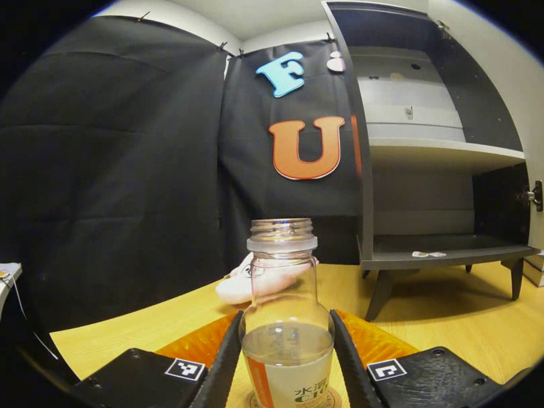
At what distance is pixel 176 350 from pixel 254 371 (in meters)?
0.05

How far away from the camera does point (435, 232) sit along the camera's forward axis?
439 mm

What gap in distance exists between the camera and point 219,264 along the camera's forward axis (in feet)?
2.86

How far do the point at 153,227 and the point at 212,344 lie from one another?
0.74 m

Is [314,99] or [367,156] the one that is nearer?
[367,156]

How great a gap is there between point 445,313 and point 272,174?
76.5 centimetres

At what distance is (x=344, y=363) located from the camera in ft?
0.25

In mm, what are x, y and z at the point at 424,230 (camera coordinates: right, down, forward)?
(396, 71, 452)

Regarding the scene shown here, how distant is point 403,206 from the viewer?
1.554 ft

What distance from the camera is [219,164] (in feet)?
3.01

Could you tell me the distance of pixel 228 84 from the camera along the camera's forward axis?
952 mm

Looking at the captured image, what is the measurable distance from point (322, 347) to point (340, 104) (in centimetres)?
92.4

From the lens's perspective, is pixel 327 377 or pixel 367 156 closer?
pixel 327 377

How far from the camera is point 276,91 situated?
0.88m

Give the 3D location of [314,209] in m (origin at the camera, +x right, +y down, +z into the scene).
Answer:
(0.153, 0.023, 0.768)

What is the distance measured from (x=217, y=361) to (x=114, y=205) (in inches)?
30.75

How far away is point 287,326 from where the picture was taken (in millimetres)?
94

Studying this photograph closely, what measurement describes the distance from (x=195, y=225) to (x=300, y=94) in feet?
2.56

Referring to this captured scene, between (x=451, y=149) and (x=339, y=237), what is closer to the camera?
(x=451, y=149)

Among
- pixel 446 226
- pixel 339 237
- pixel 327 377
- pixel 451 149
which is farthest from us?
pixel 339 237

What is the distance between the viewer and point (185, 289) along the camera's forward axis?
2.491ft

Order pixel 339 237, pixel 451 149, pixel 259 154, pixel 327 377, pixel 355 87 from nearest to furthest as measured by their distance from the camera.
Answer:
pixel 327 377
pixel 451 149
pixel 355 87
pixel 339 237
pixel 259 154

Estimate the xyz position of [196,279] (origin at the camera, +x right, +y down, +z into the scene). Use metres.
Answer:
(-0.320, 0.344, 0.797)
